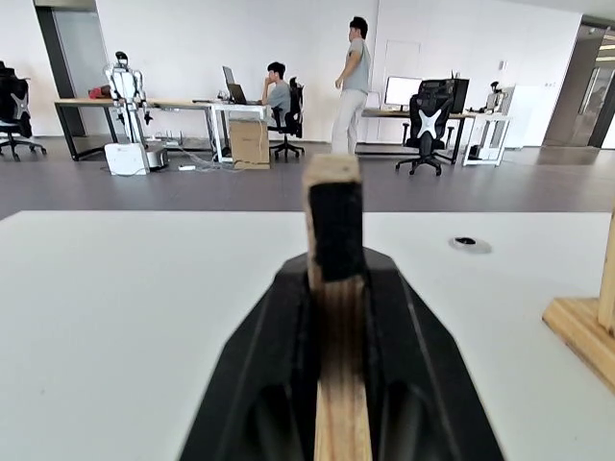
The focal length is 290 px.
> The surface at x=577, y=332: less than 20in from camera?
Yes
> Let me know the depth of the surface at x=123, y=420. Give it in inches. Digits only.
8.1
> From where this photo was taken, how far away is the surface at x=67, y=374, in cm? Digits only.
23.3
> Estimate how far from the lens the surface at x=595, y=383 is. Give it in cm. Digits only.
23.7
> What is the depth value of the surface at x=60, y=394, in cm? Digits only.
21.8
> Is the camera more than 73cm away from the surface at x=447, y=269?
No
